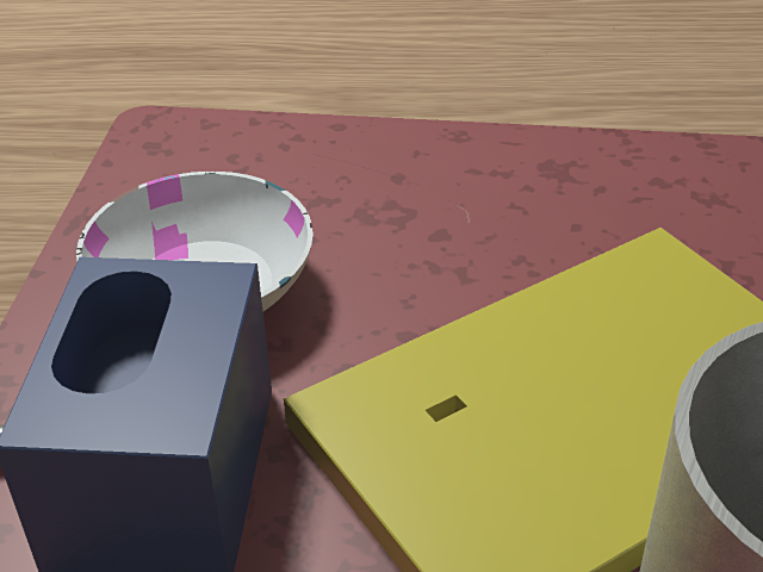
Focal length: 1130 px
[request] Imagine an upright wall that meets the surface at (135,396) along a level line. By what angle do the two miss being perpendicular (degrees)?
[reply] 0°
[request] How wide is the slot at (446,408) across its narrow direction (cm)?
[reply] 0.6 cm
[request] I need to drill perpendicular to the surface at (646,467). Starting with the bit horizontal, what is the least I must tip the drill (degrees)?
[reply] 90°
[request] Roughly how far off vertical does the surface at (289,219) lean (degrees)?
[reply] 28°
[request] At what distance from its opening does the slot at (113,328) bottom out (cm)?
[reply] 2.3 cm
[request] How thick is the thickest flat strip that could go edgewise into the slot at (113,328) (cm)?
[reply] 2.8 cm
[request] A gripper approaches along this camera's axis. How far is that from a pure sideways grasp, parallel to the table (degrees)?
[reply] 40°
